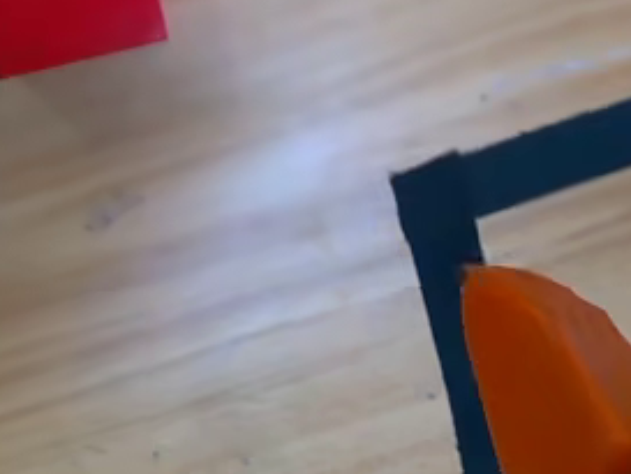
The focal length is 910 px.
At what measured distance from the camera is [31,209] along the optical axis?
0.789ft

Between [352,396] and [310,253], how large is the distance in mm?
47

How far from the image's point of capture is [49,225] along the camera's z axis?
0.796 feet

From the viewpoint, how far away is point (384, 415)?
0.919ft

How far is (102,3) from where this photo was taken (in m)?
0.19

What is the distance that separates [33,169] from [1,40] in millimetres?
54

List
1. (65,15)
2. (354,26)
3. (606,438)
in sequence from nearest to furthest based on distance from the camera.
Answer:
1. (606,438)
2. (65,15)
3. (354,26)

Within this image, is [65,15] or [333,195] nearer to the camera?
[65,15]

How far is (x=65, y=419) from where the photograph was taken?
25.7 cm

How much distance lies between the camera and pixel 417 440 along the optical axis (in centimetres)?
28.4

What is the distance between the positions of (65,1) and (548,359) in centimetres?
12.9

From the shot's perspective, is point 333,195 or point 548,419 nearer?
point 548,419

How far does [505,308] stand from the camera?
0.13 metres

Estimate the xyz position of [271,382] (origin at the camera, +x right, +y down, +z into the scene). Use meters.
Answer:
(-0.013, 0.043, 0.269)

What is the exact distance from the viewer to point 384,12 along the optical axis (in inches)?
9.86

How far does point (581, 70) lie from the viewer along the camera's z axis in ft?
0.88

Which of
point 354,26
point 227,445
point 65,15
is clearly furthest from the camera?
point 227,445

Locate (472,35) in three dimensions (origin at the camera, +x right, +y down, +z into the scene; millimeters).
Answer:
(41, -54, 258)

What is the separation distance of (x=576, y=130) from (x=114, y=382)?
0.15 metres

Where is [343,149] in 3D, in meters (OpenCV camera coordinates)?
(0.007, -0.024, 0.257)

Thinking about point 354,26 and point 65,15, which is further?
point 354,26

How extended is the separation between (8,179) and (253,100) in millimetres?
70

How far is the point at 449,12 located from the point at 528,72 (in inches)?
1.11
